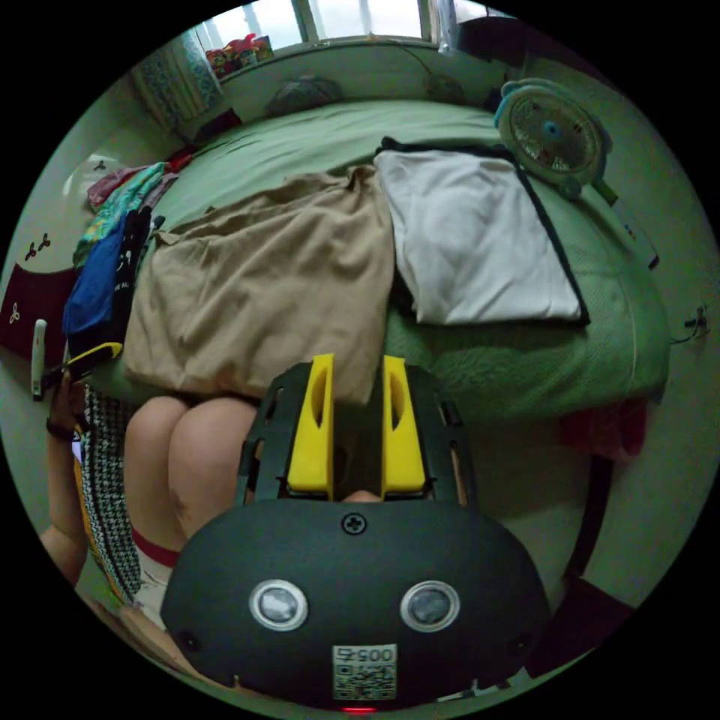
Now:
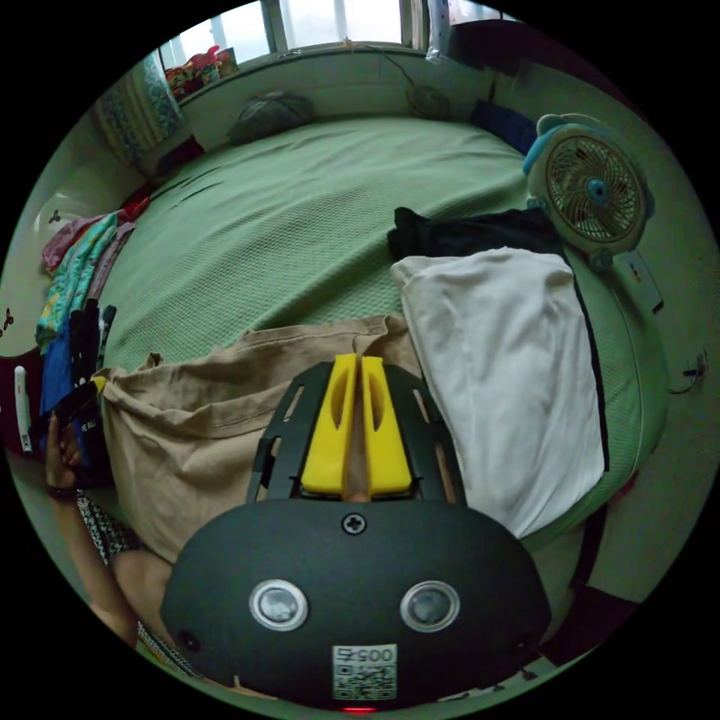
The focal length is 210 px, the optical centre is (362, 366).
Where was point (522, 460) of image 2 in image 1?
[459, 233]
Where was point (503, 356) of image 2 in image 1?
[441, 187]
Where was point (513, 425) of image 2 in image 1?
[447, 212]
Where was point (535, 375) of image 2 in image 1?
[468, 197]
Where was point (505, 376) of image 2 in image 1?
[441, 194]
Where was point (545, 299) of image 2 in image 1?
[481, 169]
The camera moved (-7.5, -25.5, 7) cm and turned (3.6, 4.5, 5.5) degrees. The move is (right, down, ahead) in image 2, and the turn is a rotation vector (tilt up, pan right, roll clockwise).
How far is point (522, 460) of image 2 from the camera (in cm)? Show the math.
Same point in image 1: (459, 233)
Lens distortion: too large to triangulate
Estimated depth ≈ 16.3 cm
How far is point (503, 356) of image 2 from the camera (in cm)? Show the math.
Same point in image 1: (441, 187)
Lens distortion: too large to triangulate
Estimated depth ≈ 19.4 cm
